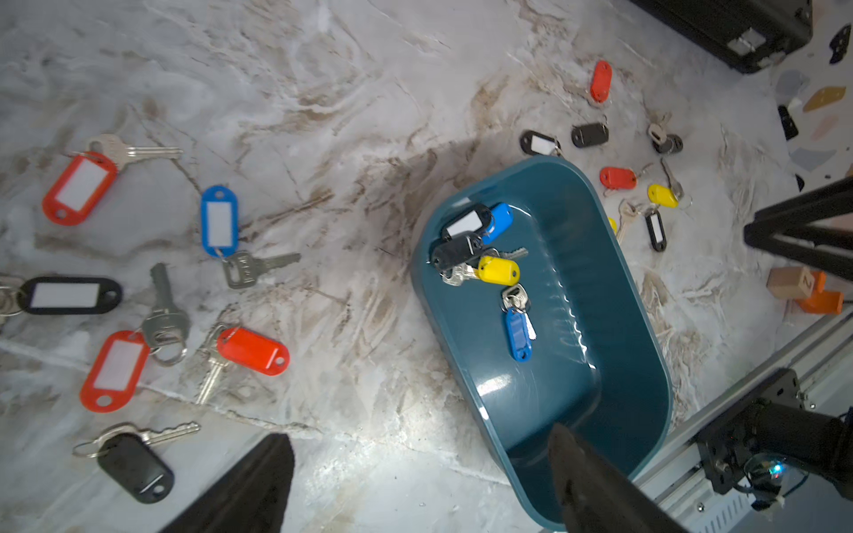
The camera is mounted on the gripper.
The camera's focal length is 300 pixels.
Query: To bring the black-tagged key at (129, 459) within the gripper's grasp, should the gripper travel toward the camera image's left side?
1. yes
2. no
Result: 1. yes
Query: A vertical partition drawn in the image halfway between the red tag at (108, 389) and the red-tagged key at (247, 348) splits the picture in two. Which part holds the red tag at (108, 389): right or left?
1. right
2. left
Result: 2. left
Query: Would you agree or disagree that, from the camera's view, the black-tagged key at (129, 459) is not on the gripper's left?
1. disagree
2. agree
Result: 1. disagree
